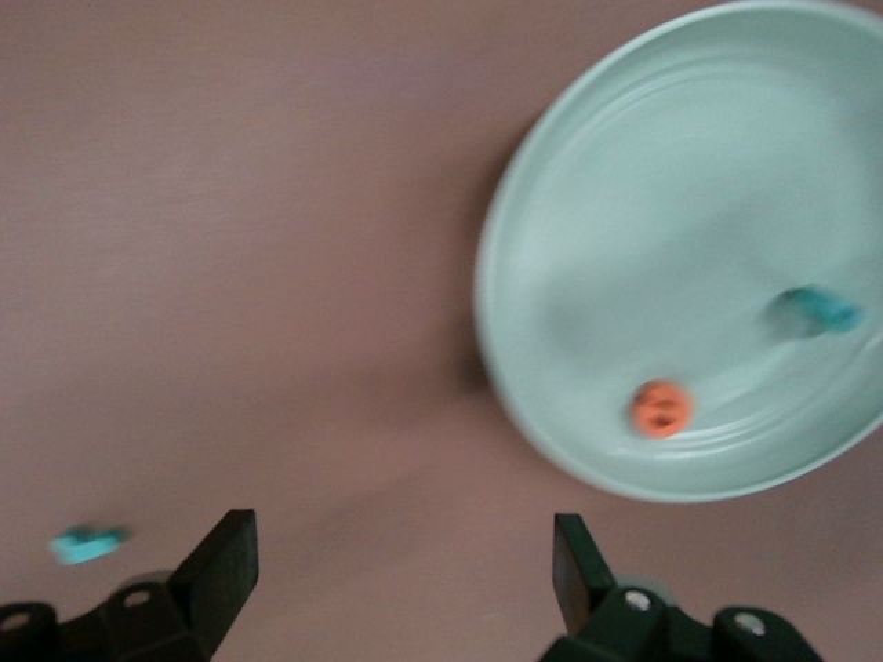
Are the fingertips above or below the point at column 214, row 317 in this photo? below
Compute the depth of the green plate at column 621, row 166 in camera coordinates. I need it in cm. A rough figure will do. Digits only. 21
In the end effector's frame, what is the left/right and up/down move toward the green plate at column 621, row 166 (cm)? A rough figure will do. 8 to the right, 12 up
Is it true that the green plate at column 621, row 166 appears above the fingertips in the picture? yes
